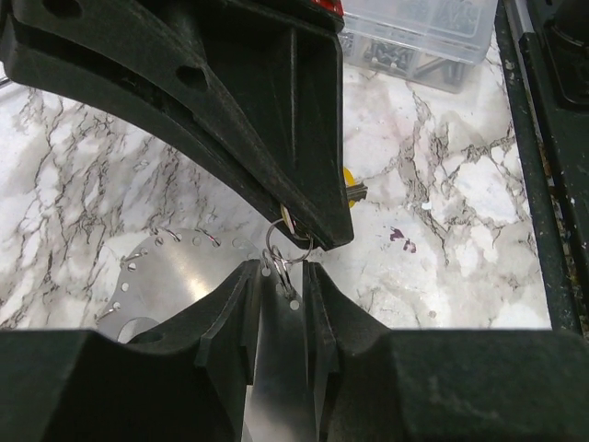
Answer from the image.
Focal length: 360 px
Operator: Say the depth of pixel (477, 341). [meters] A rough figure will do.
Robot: Approximately 0.03 m
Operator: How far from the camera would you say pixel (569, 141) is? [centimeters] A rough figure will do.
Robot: Approximately 29 cm
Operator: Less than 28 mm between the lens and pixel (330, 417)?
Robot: No
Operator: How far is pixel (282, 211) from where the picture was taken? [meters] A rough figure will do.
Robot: Approximately 0.14 m
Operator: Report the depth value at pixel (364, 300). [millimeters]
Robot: Approximately 213 mm
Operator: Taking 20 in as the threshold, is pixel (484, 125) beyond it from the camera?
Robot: No
